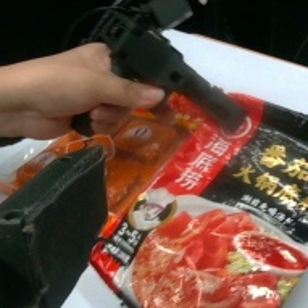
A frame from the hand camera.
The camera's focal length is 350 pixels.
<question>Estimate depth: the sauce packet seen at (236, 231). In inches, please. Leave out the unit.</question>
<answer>9.6</answer>
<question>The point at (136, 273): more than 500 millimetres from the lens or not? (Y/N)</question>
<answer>N</answer>
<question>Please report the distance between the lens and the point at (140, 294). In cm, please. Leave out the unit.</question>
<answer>23.5</answer>
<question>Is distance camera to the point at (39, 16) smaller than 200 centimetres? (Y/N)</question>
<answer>Y</answer>
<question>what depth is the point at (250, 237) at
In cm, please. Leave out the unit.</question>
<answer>23.8</answer>
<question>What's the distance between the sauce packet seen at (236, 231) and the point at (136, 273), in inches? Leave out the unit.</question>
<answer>2.9</answer>
